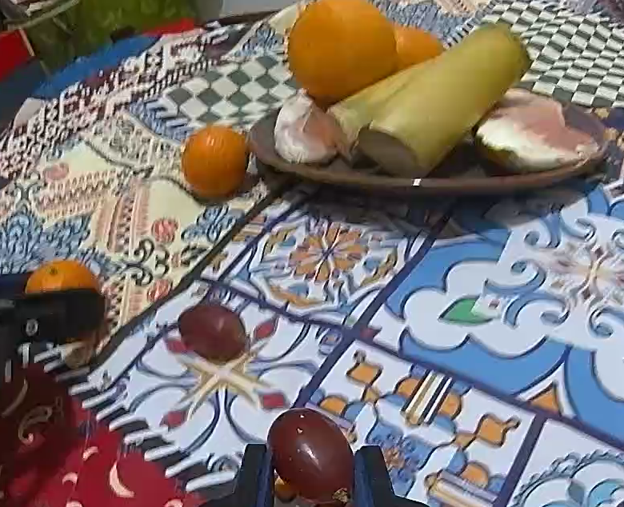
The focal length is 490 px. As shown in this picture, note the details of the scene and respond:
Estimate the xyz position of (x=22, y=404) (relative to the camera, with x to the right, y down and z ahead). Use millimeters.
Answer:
(-112, 54, 162)

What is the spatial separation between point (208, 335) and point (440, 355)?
0.079m

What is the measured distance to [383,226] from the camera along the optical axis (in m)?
0.207

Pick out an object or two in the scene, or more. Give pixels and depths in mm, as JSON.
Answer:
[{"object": "dark red plum-looking fruit", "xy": [312, 455], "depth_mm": 110}]

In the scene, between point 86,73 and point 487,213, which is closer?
point 487,213

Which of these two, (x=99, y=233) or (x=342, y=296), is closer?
(x=342, y=296)

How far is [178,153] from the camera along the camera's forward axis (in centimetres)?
28.9

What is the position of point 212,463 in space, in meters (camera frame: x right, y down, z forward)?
(-0.030, 0.061, 0.135)

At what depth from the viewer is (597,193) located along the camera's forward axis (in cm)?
19.9

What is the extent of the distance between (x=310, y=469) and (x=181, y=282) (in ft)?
0.398

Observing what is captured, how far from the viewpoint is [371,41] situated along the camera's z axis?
24.6 cm

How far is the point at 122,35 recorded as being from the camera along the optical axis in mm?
1117

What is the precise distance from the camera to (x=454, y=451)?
0.414 feet

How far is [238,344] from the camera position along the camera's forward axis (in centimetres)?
16.8

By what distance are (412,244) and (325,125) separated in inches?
3.65

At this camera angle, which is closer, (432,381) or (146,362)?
(432,381)

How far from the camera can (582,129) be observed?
0.722 ft
